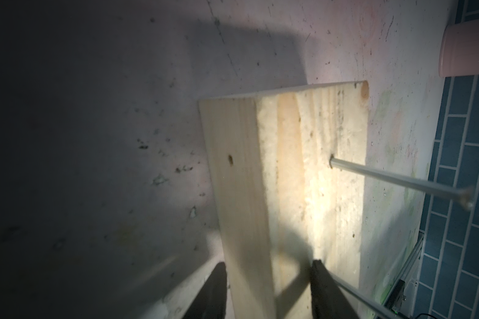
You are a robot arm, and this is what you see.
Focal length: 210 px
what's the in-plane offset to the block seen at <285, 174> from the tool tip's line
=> Approximately 0.6 cm to the right and 4.6 cm up.
